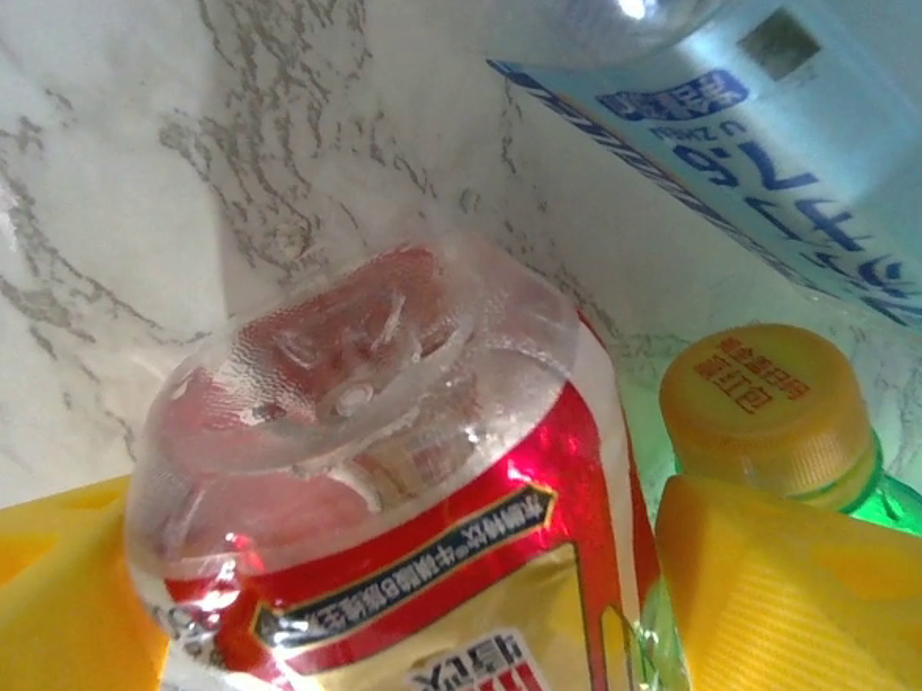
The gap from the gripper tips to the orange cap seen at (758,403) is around 5.5 cm.
